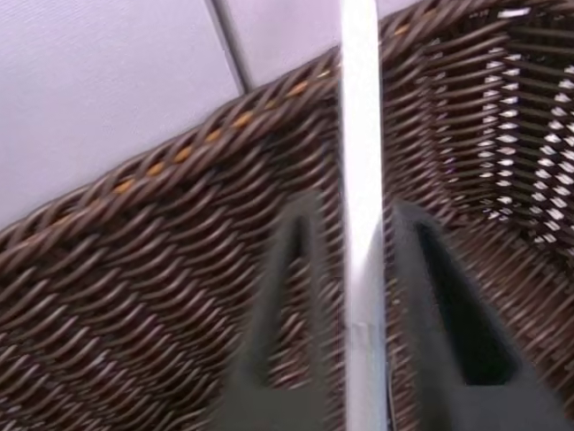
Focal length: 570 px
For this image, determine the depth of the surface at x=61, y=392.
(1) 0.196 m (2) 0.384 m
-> 1
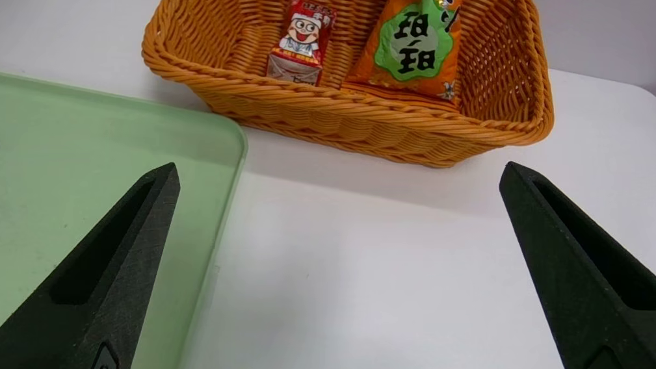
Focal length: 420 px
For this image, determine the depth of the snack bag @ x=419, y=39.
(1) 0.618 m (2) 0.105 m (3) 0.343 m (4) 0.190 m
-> 3
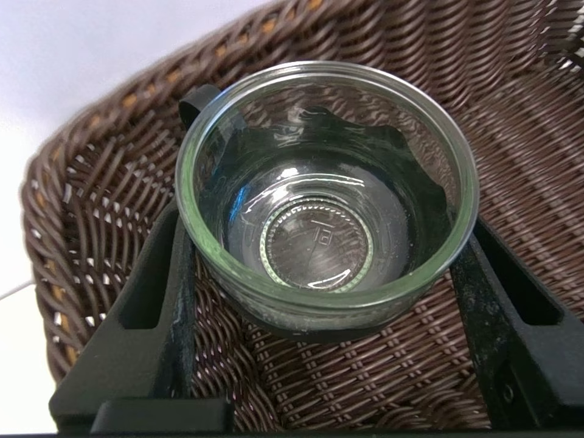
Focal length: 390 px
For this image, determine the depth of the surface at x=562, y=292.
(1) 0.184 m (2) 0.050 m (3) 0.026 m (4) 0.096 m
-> 1
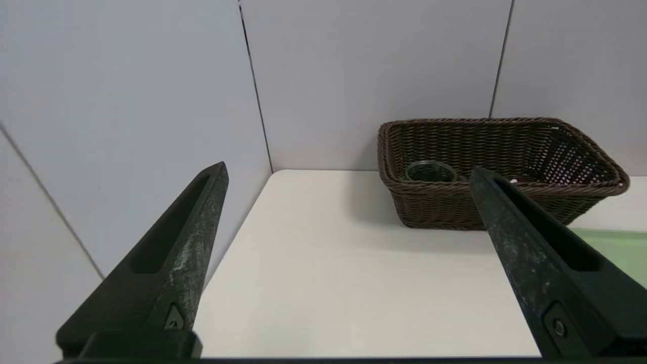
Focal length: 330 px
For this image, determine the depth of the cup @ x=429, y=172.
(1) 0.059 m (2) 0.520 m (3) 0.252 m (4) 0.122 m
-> 2
